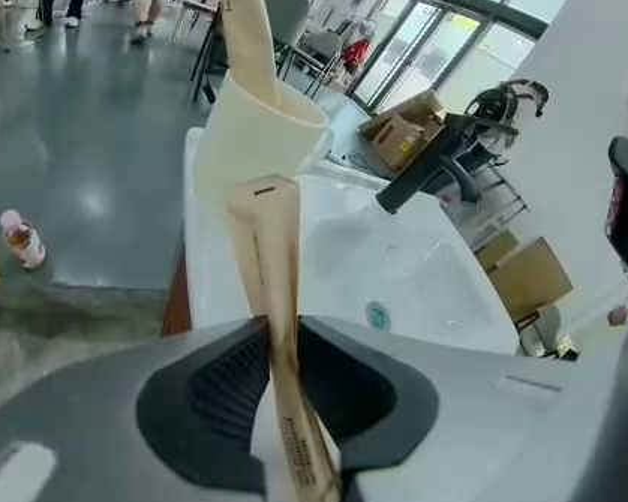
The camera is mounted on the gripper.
| sensor-to-point (340, 198) distance | 0.309 metres |
| point (469, 219) observed depth | 2.132 metres |
| closer to camera (point (164, 44) vs point (207, 210)) | point (207, 210) |
| camera depth of point (110, 197) | 0.548 metres |
| measured depth of point (96, 210) | 0.507 metres |
